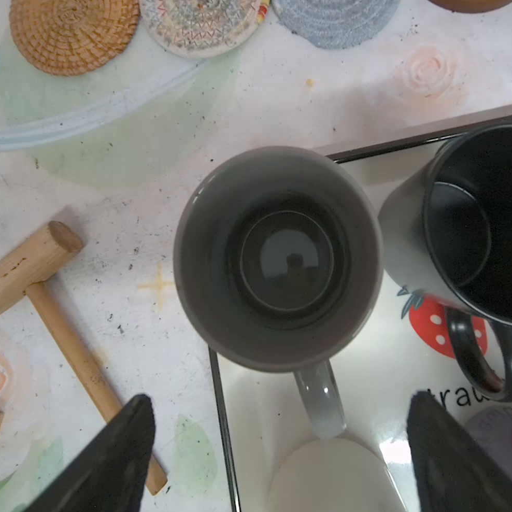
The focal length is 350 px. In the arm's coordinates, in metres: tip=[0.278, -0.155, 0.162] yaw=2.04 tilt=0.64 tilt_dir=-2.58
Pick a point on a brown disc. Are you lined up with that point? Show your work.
Brown disc: at (75, 0)
Where the gripper would land if it went straight down: (285, 384)
Offset right in the image ≈ -0.172 m
Offset up in the image ≈ 0.243 m
Image right, in the arm's axes = (cos(yaw), sin(yaw)) = (cos(2.04), sin(2.04)) = (-0.452, 0.892)
Image up, in the arm's axes = (-sin(yaw), cos(yaw)) = (-0.892, -0.452)
Move = offset right × image right + offset up × image up = -0.172 × (-0.452, 0.892) + 0.243 × (-0.892, -0.452) = (-0.139, -0.263) m
Goal = tip + move = (0.278, -0.155) + (-0.139, -0.263) = (0.139, -0.418) m
Length of the move = √((-0.139)² + (-0.263)²) = 0.297 m
Lined up (within 0.02 m)? 0.297 ≥ 0.02, so no
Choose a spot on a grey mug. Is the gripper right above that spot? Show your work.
Grey mug: at (280, 235)
Where the gripper would land if it went straight down: (285, 384)
Offset right in the image ≈ -0.008 m
Offset up in the image ≈ 0.064 m
Image right, in the arm's axes = (cos(yaw), sin(yaw)) = (cos(2.04), sin(2.04)) = (-0.452, 0.892)
Image up, in the arm's axes = (-sin(yaw), cos(yaw)) = (-0.892, -0.452)
Move = offset right × image right + offset up × image up = -0.008 × (-0.452, 0.892) + 0.064 × (-0.892, -0.452) = (-0.053, -0.036) m
Goal = tip + move = (0.278, -0.155) + (-0.053, -0.036) = (0.225, -0.191) m
Length of the move = √((-0.053)² + (-0.036)²) = 0.064 m
Lined up (within 0.02 m)? 0.064 ≥ 0.02, so no
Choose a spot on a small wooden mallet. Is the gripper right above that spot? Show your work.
Small wooden mallet: at (17, 278)
Where the gripper would land if it went straight down: (285, 384)
Offset right in the image ≈ -0.182 m
Offset up in the image ≈ 0.037 m
Image right, in the arm's axes = (cos(yaw), sin(yaw)) = (cos(2.04), sin(2.04)) = (-0.452, 0.892)
Image up, in the arm's axes = (-sin(yaw), cos(yaw)) = (-0.892, -0.452)
Move = offset right × image right + offset up × image up = -0.182 × (-0.452, 0.892) + 0.037 × (-0.892, -0.452) = (0.049, -0.179) m
Goal = tip + move = (0.278, -0.155) + (0.049, -0.179) = (0.327, -0.334) m
Length of the move = √(0.049² + (-0.179)²) = 0.186 m
Lined up (within 0.02 m)? 0.186 ≥ 0.02, so no
